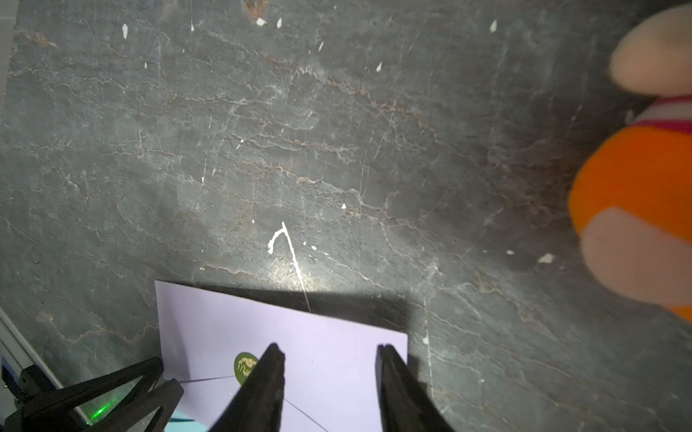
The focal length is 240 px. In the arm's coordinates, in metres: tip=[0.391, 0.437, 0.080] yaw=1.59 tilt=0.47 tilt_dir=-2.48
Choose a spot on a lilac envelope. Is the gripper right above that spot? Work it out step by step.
Lilac envelope: at (212, 326)
Going straight down, the gripper lands at: (364, 292)
Error right in the picture ~ -0.125 m
Error up in the picture ~ -0.043 m
Picture right, in the arm's axes = (cos(yaw), sin(yaw)) = (cos(1.59), sin(1.59)) = (-0.019, 1.000)
Picture up, in the arm's axes = (-sin(yaw), cos(yaw)) = (-1.000, -0.019)
Move = error right * picture right + error up * picture up = -0.125 * (-0.019, 1.000) + (-0.043) * (-1.000, -0.019) = (0.045, -0.124) m
Target = tip + move = (0.391, 0.437) + (0.045, -0.124) = (0.436, 0.313) m
Length of the move = sqrt(0.045**2 + (-0.124)**2) = 0.132 m
Lined up (within 0.02 m)? 0.132 >= 0.02, so no
